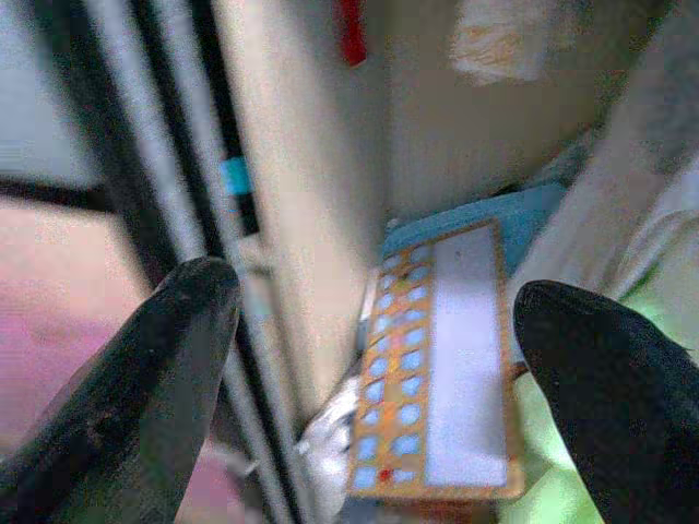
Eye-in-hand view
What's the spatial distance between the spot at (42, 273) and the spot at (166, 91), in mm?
Around 197 mm
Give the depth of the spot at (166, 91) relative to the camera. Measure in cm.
Around 24.1 cm
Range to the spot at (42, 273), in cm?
Around 33.9 cm
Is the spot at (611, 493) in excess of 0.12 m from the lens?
No
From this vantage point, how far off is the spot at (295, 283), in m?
Around 0.453 m
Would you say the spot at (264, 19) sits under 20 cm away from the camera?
No
